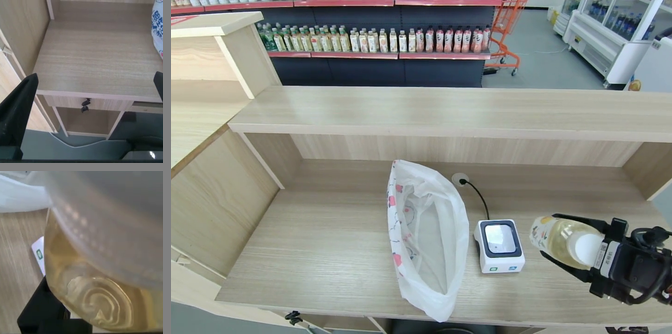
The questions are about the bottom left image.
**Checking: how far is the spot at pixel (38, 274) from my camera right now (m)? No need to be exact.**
0.31 m

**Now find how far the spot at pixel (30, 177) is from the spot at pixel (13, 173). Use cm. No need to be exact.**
3 cm

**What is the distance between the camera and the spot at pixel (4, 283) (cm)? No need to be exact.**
28 cm

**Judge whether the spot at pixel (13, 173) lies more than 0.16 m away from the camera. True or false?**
True

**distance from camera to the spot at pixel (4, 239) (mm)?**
299 mm

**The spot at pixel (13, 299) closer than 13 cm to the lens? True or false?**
False

